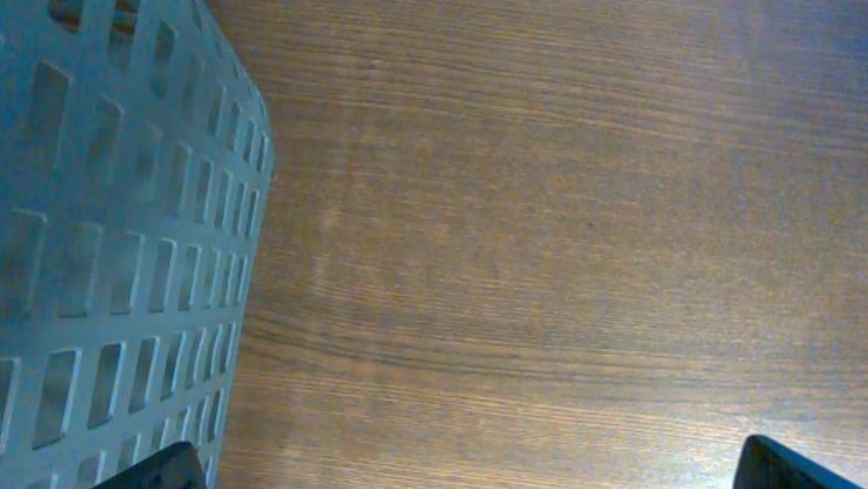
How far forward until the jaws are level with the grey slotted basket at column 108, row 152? Approx. 108 mm.
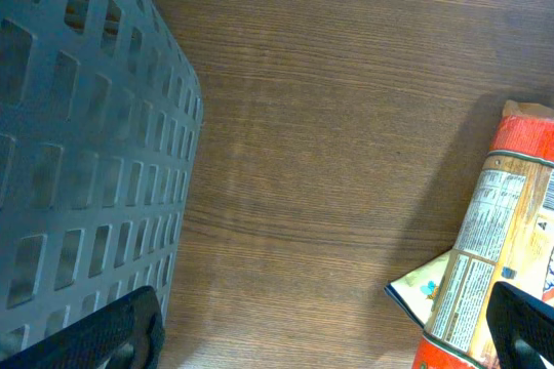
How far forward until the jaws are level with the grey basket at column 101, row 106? Approx. 94 mm.
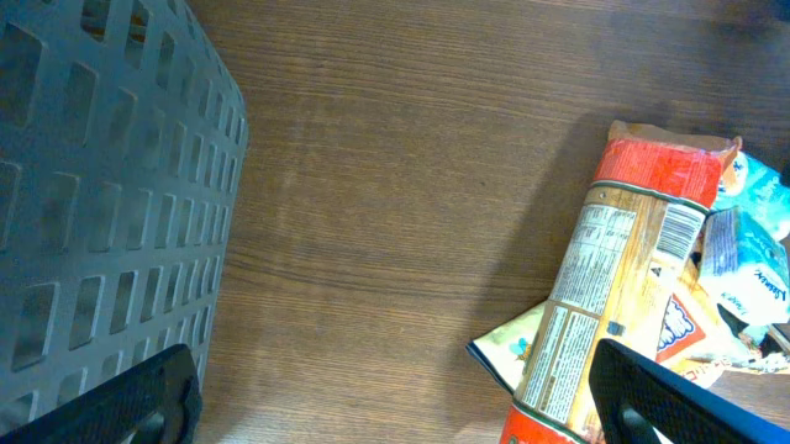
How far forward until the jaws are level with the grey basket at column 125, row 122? Approx. 96 mm.
